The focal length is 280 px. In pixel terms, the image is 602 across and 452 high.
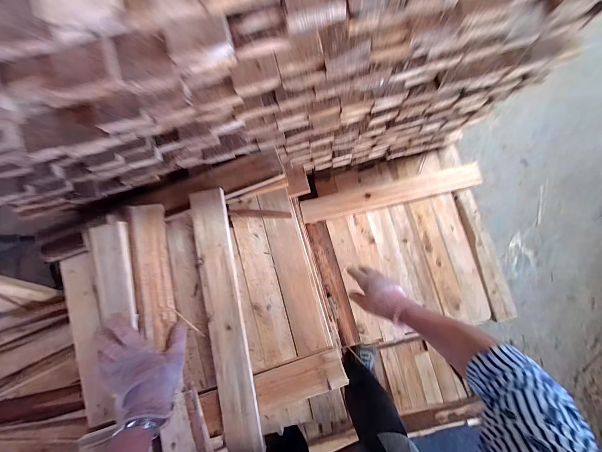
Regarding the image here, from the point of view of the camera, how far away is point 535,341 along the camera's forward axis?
204.7 centimetres

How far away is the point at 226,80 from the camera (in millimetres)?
323

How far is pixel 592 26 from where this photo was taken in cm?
37.8

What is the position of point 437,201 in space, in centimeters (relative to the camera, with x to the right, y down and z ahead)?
(39.3, -7.1, 81.5)

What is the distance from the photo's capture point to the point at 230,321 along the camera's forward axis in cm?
50.5

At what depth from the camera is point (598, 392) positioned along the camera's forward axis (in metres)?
1.85

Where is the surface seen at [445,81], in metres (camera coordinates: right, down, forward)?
(0.217, -0.217, 0.426)

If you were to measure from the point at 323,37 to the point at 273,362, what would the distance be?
0.53 m

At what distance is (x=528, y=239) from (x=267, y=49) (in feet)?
8.40

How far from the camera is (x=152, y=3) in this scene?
7.28 inches

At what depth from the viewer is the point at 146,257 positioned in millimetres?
502

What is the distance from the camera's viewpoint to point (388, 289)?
1.894 ft

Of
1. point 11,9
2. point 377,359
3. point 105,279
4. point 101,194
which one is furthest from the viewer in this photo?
point 377,359

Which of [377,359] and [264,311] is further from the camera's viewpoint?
[377,359]

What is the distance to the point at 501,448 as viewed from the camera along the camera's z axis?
0.28 meters

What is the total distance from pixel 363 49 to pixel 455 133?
56.8 cm

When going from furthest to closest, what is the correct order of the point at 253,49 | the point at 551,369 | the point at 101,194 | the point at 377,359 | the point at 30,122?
the point at 551,369 > the point at 377,359 > the point at 101,194 > the point at 30,122 > the point at 253,49

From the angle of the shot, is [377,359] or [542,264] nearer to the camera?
[377,359]

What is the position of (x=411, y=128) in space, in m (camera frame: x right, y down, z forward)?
(0.243, -0.216, 0.623)

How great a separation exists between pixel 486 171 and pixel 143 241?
2436mm

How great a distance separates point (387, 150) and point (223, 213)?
479 mm

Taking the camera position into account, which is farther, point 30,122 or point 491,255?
point 491,255

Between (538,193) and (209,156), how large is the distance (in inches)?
98.18
